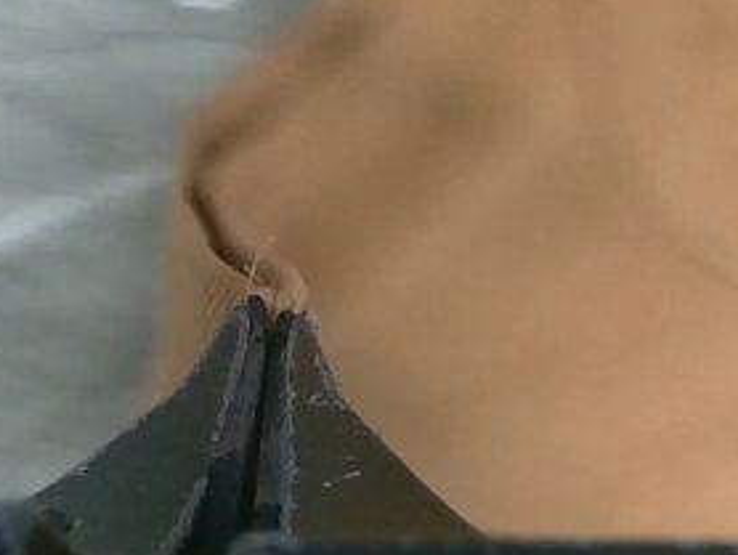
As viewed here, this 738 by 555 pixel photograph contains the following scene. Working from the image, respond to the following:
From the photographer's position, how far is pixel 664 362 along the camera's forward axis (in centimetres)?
26.2

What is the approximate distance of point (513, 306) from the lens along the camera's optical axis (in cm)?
24.0

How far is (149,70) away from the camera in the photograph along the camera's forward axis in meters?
0.19

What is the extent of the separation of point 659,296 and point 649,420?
0.109 feet

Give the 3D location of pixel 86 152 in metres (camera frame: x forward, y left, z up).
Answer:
(0.195, 0.054, 0.024)

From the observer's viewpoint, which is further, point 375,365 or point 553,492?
point 553,492

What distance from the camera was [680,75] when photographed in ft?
0.77

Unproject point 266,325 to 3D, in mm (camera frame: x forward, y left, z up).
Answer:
(137, 14, -6)

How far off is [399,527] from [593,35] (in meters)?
0.17

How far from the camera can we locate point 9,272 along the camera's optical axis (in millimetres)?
198

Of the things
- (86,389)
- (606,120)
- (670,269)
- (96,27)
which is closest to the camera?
(96,27)

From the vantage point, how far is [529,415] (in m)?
0.25

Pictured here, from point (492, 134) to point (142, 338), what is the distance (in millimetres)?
85

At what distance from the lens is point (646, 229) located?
246 mm

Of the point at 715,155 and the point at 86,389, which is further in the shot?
the point at 715,155

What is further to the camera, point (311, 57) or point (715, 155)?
point (715, 155)

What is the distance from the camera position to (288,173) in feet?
0.69

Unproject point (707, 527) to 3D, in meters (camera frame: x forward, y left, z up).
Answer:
(0.285, -0.090, -0.066)

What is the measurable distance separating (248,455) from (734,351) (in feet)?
0.67

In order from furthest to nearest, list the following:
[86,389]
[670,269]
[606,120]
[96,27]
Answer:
[670,269] > [606,120] > [86,389] > [96,27]

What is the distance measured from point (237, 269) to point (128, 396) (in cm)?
3.8

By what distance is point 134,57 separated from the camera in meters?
0.19

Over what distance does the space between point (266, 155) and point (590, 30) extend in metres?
0.08
